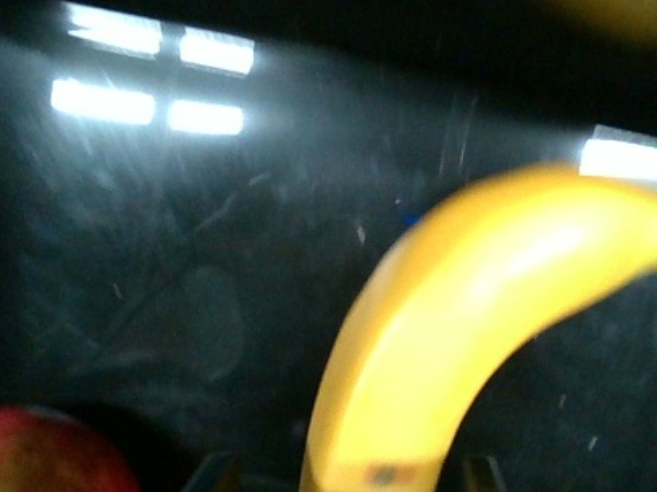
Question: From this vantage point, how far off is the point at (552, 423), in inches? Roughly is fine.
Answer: 7

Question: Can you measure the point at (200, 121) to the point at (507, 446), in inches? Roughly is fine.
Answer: 5

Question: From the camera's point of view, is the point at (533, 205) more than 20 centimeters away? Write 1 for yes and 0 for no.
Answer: 0

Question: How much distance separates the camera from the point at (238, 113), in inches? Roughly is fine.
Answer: 7

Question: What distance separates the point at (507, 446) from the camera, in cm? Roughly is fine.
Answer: 17

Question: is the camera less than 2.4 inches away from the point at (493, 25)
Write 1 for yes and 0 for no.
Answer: 0

